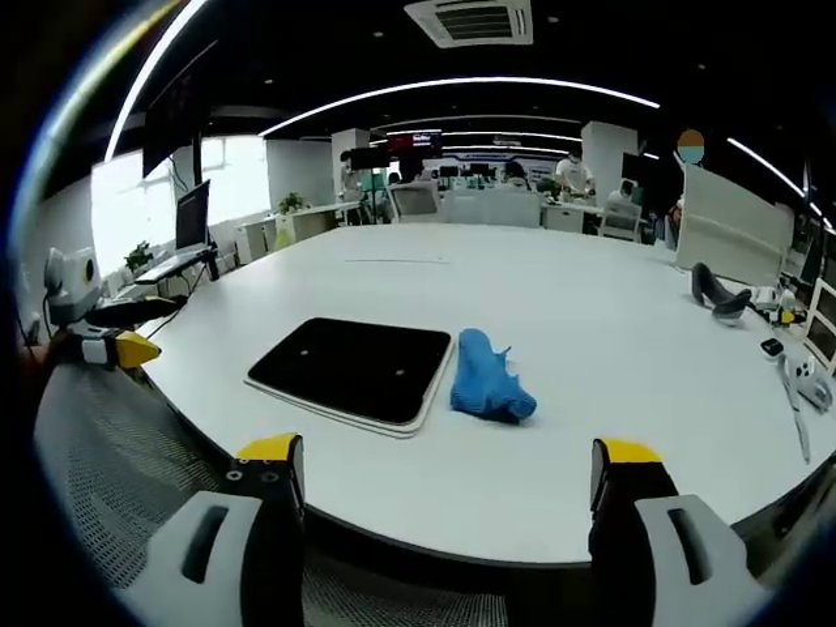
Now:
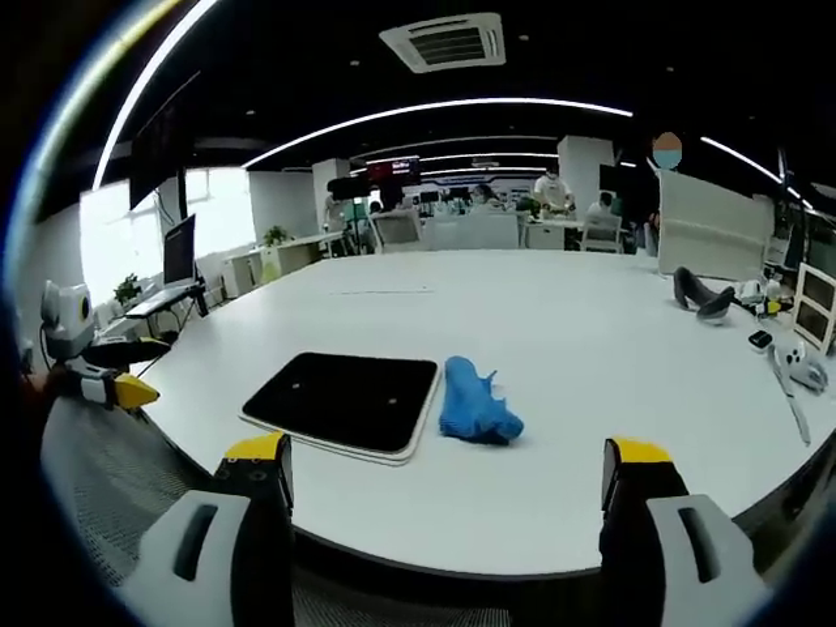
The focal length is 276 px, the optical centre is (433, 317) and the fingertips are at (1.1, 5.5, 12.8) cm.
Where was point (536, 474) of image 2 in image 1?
[545, 457]
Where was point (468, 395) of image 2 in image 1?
[481, 369]
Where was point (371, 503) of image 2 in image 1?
[375, 476]
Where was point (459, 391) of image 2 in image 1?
[472, 364]
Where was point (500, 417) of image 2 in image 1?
[513, 394]
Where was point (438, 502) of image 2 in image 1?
[444, 478]
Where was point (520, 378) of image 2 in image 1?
[534, 356]
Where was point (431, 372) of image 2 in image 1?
[444, 344]
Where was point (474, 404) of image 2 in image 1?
[487, 379]
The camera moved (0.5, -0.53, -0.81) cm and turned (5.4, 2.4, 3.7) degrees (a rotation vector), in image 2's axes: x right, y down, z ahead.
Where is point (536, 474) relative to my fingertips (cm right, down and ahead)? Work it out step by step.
Match in image 1: (545, 457)
Lens distortion: too large to triangulate
Depth: about 18.3 cm
Right of the camera: about 8.2 cm
Down from the camera: about 12.6 cm
From the fingertips = (right, down, depth) - fingertips = (8.2, 12.6, 18.3) - (1.1, 5.5, 12.8) = (7.1, 7.1, 5.5) cm
Would closing now pinch that exact spot? no
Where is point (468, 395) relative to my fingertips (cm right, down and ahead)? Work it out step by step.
Match in image 1: (481, 369)
Lens distortion: small
With the camera's turn undone = (481, 369) rotated by (-5.4, -2.4, -3.7) degrees = (474, 393)
Parallax in x = 474 - 468 = 6 px, too small to triangulate
Depth: about 24.5 cm
Right of the camera: about 3.2 cm
Down from the camera: about 7.2 cm
From the fingertips = (right, down, depth) - fingertips = (3.2, 7.2, 24.5) - (1.1, 5.5, 12.8) = (2.1, 1.7, 11.7) cm
Would closing now pinch that exact spot? no
